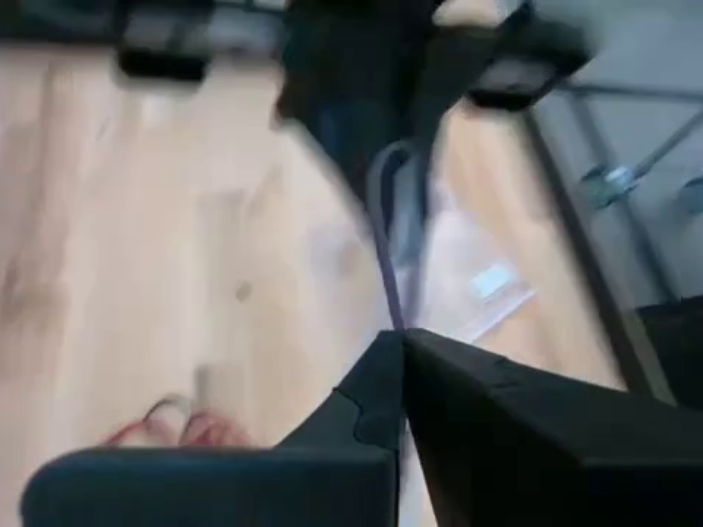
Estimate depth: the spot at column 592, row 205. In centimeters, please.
Approximately 150.3 centimeters.
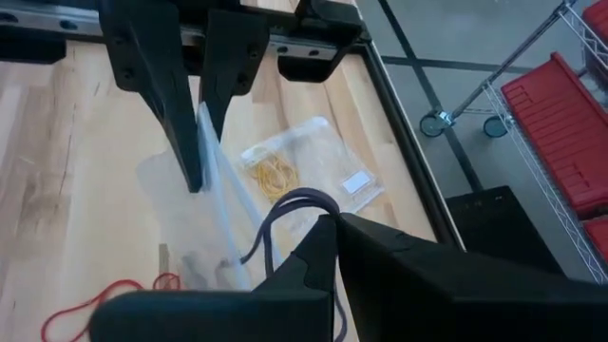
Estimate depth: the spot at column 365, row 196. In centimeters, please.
Approximately 43.8 centimeters.
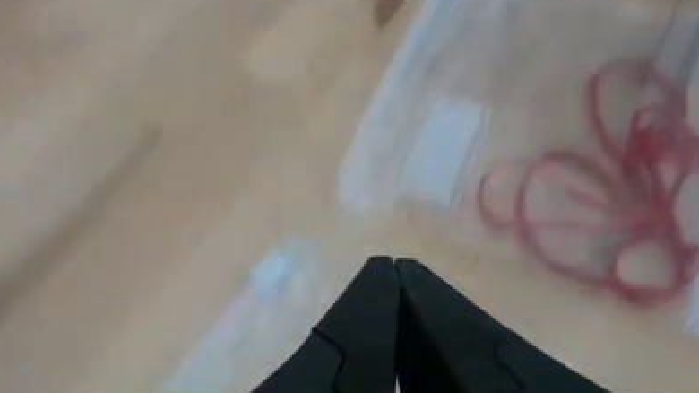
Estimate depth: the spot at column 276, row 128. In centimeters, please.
Approximately 23.6 centimeters.
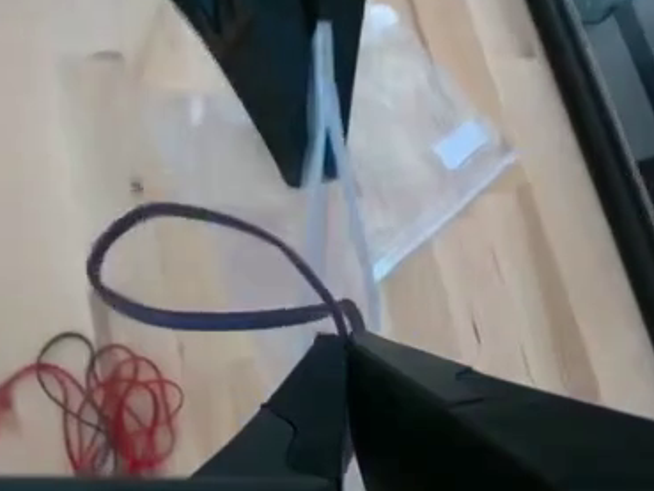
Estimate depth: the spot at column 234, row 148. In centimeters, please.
Approximately 37.1 centimeters.
